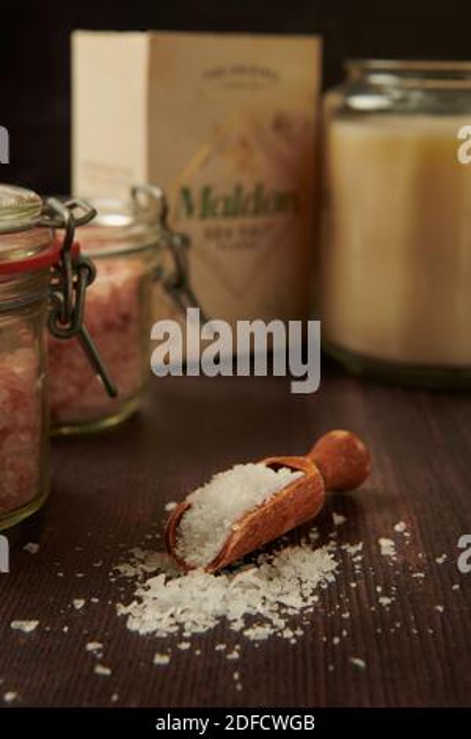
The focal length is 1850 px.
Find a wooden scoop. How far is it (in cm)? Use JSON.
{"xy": [289, 500], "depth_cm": 59.9}
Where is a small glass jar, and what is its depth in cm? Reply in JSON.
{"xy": [118, 312], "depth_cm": 70.5}
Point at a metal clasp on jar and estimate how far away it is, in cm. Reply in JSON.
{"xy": [73, 282], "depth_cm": 64.0}
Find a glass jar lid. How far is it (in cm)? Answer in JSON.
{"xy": [124, 224], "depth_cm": 72.2}
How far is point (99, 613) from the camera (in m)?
0.560
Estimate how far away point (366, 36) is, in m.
0.895
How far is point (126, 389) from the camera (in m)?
0.715
